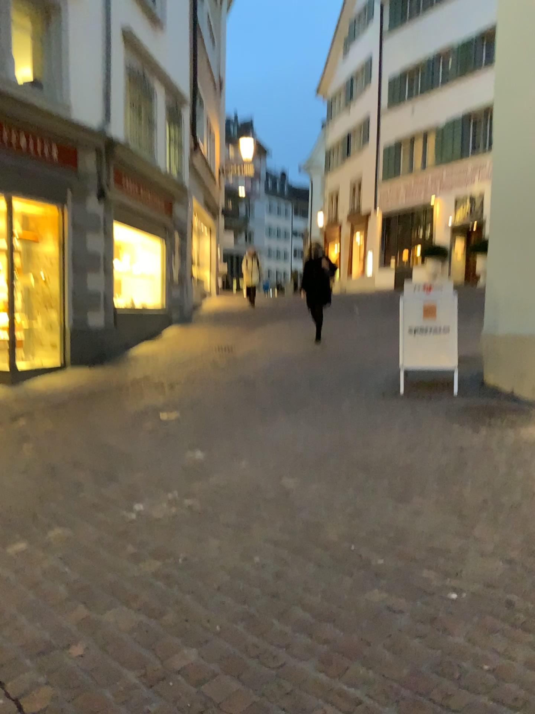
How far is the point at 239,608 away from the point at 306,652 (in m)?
0.38

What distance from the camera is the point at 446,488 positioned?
3289 millimetres

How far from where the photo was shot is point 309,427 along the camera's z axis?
14.4ft

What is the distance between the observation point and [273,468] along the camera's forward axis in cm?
373

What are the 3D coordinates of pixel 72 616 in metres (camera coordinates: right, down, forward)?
(-0.74, 1.02, 2.24)

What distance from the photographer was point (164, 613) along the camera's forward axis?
2.24 meters

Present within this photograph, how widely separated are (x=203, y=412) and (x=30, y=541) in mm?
2038

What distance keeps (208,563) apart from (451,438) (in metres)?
2.14

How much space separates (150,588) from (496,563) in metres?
1.43

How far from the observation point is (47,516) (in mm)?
3273

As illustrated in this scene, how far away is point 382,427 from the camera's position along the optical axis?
430 cm

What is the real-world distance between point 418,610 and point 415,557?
0.40 m

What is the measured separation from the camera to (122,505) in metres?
3.35

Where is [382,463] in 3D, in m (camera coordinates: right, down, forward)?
(0.73, 0.72, 3.73)

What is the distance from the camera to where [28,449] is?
176 inches

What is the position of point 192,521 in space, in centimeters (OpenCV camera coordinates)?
(-38, 89, 304)

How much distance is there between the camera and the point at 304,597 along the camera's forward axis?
7.43 ft
